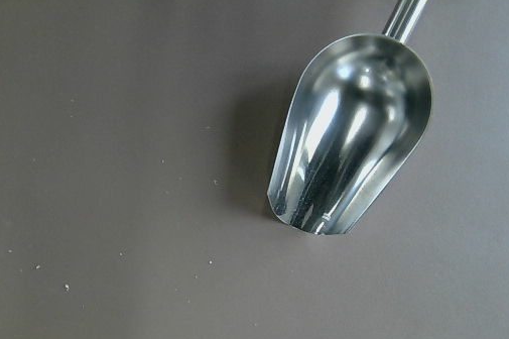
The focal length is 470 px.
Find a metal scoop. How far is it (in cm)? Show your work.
Pixel: (359, 111)
Endpoints: (319, 233), (393, 11)
Size in the image = sqrt((393 - 319)^2 + (233 - 11)^2) = 234 px
Actual size: about 16.5 cm
Depth = focal length * actual size / size in the image = 470 * 16.5 / 234 = 33.1 cm
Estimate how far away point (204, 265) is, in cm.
36.8
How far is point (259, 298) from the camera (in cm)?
37.1
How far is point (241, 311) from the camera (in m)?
0.370
